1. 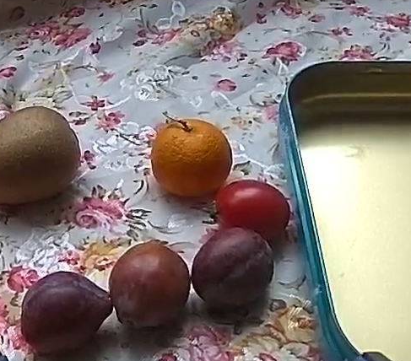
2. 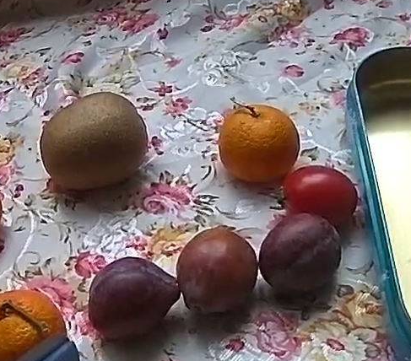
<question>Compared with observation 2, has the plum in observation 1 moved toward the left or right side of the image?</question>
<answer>left</answer>
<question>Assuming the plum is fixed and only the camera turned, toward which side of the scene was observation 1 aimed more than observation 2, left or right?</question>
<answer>right</answer>
